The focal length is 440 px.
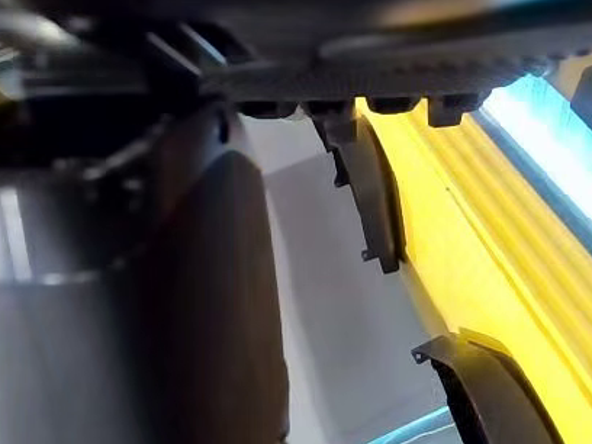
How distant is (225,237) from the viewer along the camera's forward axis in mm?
66

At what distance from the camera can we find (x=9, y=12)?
0.056 m

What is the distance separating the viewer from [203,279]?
0.061 meters

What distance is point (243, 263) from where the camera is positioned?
71mm

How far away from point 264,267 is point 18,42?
5.0cm

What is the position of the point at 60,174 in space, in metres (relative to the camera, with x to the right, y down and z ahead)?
(-0.024, -0.005, 0.047)

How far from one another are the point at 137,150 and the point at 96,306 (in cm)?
1.8

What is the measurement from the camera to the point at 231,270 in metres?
0.068

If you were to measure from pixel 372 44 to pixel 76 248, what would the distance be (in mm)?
43

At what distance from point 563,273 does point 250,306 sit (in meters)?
0.204

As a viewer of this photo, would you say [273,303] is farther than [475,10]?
Yes

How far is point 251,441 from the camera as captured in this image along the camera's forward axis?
7.7 cm

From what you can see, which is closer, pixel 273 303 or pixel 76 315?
pixel 76 315

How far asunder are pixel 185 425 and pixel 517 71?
69 millimetres

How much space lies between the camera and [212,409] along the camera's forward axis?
6.5cm

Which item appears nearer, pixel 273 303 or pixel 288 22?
pixel 288 22

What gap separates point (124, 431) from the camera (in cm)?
5.6

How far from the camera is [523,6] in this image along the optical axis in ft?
0.166

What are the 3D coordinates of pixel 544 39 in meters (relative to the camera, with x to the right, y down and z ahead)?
(0.033, -0.024, 0.055)

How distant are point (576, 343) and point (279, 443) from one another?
0.581 feet

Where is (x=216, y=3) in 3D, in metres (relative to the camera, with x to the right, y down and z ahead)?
(-0.010, -0.026, 0.053)
